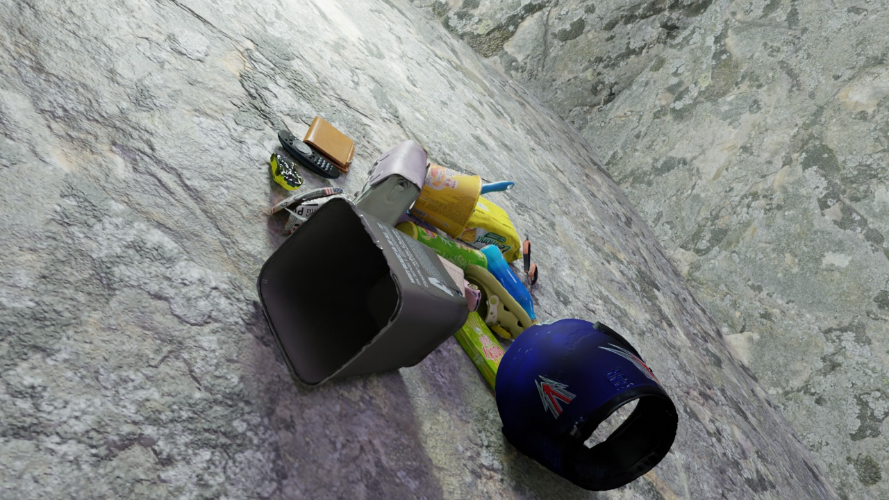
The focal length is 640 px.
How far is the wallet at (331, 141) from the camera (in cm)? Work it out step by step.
Edges: (309, 125), (352, 160)
True size across the view ≈ 11.2 cm
Size in pixels = √((352 − 309)² + (160 − 125)²) = 55 px
Depth = focal length × true size / size in pixels = 640 × 11.2 / 55 = 130.3 cm
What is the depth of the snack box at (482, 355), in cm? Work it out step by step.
Edges: (455, 333), (494, 389)
True size across the view ≈ 12.5 cm
Size in pixels = √((494 − 455)² + (389 − 333)²) = 68 px
Depth = focal length × true size / size in pixels = 640 × 12.5 / 68 = 117.6 cm
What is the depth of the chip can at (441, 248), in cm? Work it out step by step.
Edges: (396, 227), (486, 266)
True size across the view ≈ 19.4 cm
Size in pixels = √((486 − 396)² + (266 − 227)²) = 98 px
Depth = focal length × true size / size in pixels = 640 × 19.4 / 98 = 126.7 cm
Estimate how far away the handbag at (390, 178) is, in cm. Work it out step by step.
Edges: (416, 142), (374, 217)
True size across the view ≈ 16.5 cm
Size in pixels = √((416 − 374)² + (217 − 142)²) = 86 px
Depth = focal length × true size / size in pixels = 640 × 16.5 / 86 = 122.8 cm
